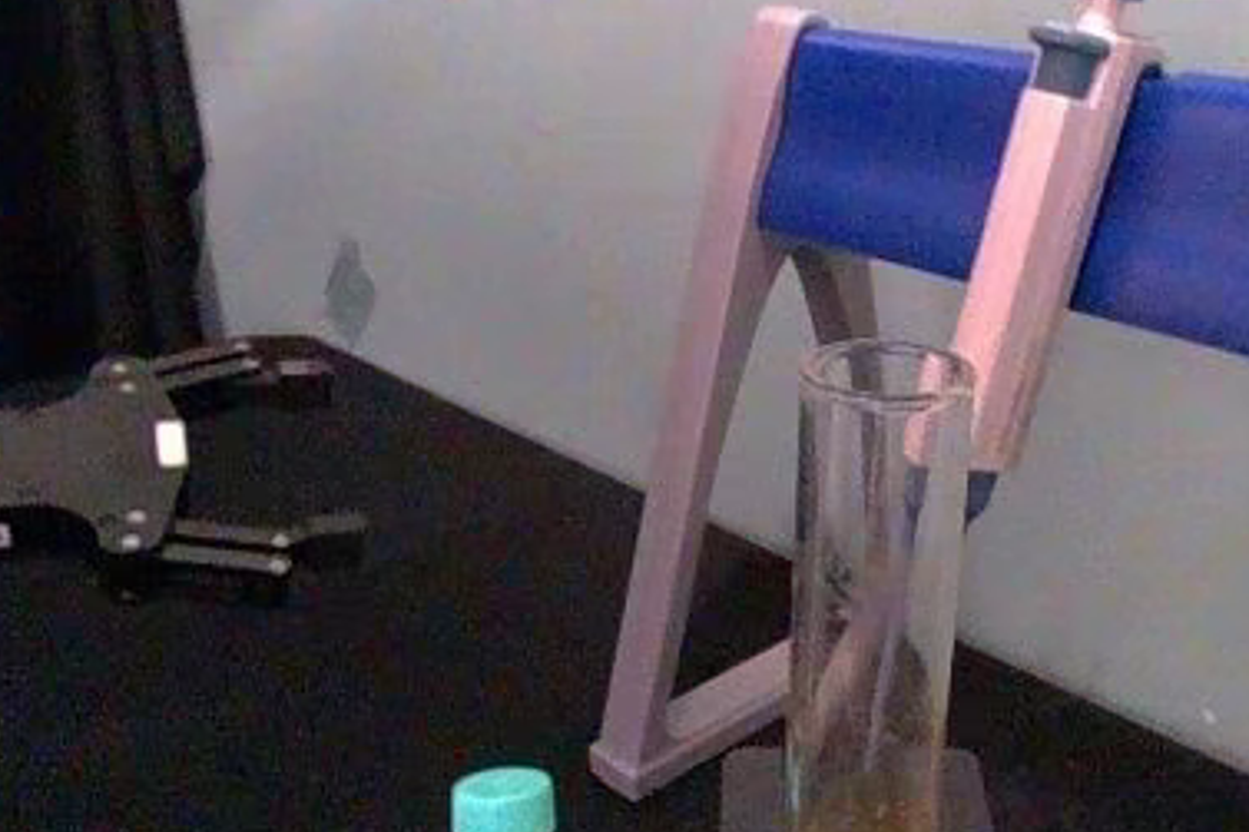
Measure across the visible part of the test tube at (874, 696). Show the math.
True size ≈ 1.6 cm
Edges: (788, 693), (947, 700)
Size in pixels = √((947 - 788)² + (700 - 693)²) = 159 px
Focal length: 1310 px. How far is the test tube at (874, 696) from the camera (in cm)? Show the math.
Depth = focal length × true size / size in pixels = 1310 × 1.6 / 159 = 13.2 cm
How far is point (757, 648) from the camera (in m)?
0.571
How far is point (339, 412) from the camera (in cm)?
80.5
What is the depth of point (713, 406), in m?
0.443
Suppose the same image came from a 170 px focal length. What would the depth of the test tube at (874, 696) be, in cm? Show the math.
Depth = focal length × true size / size in pixels = 170 × 1.6 / 159 = 1.7 cm
